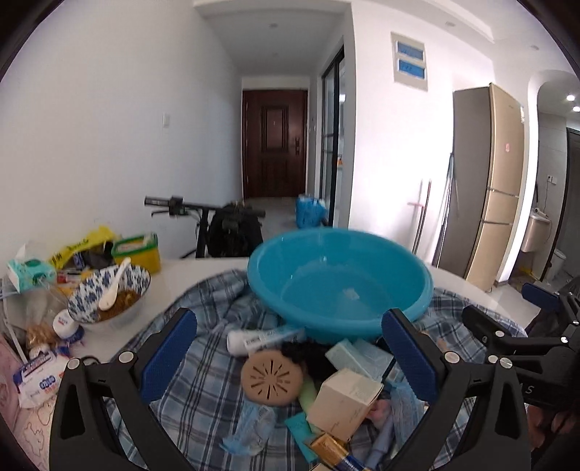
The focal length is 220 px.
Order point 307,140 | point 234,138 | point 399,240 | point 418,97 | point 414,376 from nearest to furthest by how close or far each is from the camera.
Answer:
point 414,376 → point 418,97 → point 399,240 → point 234,138 → point 307,140

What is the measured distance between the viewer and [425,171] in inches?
59.66

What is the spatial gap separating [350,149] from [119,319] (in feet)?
5.583

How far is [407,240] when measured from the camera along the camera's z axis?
178.0 cm

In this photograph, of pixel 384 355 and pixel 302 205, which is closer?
pixel 384 355

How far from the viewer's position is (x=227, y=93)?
2448 millimetres

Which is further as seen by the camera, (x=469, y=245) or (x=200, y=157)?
(x=200, y=157)

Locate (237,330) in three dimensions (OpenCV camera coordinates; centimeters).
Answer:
(-8.3, 13.8, 33.3)

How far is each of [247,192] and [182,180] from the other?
2836mm

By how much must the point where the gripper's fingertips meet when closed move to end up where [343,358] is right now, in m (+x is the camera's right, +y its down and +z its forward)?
(0.067, 0.107, 0.115)

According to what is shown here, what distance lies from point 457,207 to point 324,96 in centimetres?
238.7

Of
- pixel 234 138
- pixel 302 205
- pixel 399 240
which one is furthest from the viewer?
pixel 234 138

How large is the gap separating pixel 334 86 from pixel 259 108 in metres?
1.999

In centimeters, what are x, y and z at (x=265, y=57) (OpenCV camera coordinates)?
(-35.7, -274.9, 239.6)

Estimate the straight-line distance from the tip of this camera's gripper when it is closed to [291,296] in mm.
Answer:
330

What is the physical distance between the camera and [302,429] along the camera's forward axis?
0.198 metres

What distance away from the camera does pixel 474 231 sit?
4.234 feet

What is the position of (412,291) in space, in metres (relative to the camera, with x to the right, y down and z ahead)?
(0.232, 0.088, 0.369)

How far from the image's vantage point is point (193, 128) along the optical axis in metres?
1.560

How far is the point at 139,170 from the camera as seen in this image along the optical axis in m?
0.908

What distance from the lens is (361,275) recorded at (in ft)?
1.671

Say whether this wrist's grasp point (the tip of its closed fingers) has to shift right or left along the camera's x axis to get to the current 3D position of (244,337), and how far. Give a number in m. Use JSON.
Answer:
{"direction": "left", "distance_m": 0.064}

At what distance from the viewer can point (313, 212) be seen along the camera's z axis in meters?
2.847

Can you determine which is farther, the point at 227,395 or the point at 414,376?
the point at 227,395

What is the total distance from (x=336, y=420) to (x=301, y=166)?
4280 mm

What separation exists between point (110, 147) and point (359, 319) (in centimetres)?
108.5

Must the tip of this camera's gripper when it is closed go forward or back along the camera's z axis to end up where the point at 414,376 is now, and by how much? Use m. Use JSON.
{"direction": "back", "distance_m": 0.063}
